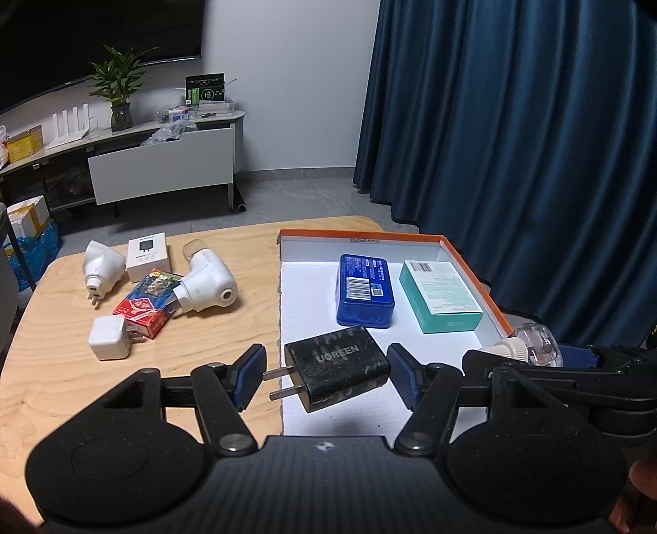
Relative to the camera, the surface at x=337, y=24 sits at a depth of 1167 millimeters.
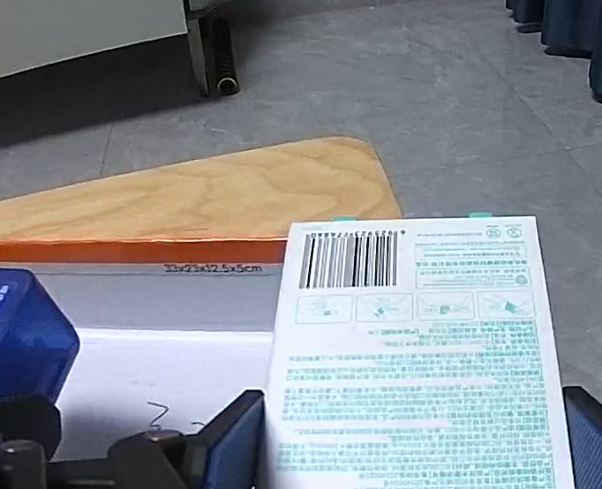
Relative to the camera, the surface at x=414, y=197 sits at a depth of 966 millimeters.
